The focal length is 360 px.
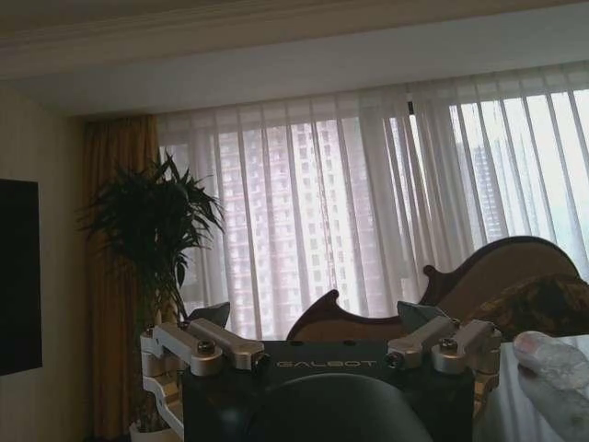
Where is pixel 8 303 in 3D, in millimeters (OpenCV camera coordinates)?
(-1369, 369, 1704)

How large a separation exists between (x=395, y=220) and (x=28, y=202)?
2.269m

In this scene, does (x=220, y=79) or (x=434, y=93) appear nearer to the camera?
(x=220, y=79)

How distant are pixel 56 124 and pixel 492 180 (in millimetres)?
3130

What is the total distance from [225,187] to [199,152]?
355mm

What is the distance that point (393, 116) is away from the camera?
2815 mm

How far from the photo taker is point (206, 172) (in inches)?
110.27

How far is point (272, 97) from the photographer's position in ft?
8.744

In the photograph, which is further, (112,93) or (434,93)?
(434,93)

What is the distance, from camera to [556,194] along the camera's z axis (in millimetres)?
2696

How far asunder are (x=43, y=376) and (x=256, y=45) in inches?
88.17

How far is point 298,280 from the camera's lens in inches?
104.23

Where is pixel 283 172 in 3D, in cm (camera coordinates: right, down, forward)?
(-10.2, -40.3, 276.3)

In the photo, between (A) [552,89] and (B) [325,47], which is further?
(A) [552,89]

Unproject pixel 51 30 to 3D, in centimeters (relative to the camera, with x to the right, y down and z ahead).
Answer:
(-133.7, -105.7, 195.2)

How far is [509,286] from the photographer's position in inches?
75.54

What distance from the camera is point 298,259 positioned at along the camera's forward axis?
2.669 m

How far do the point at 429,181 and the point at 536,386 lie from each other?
2.395 m

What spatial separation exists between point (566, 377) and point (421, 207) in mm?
2303

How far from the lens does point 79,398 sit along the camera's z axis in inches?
93.30

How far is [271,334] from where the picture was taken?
2540mm
